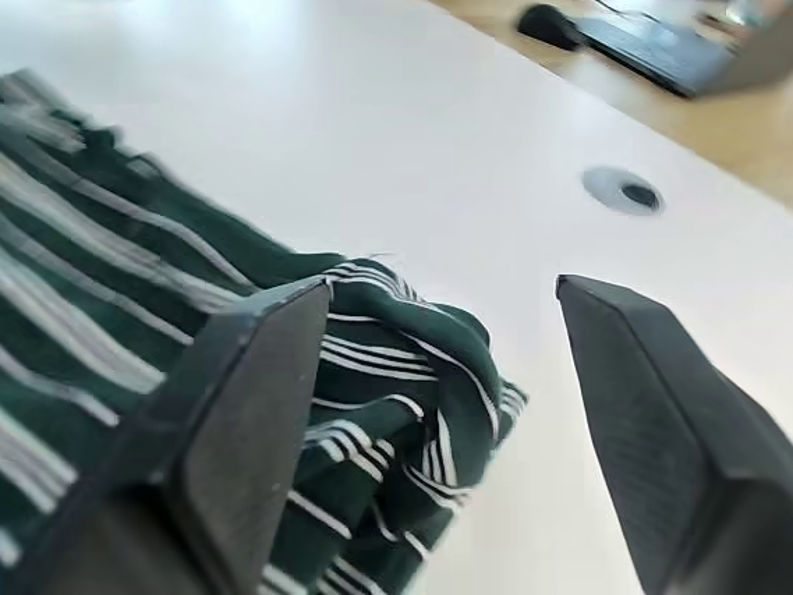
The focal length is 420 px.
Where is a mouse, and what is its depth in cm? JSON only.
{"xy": [547, 22], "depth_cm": 53.6}
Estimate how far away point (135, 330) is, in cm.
15.6
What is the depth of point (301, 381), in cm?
8.6
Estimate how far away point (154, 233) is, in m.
0.18
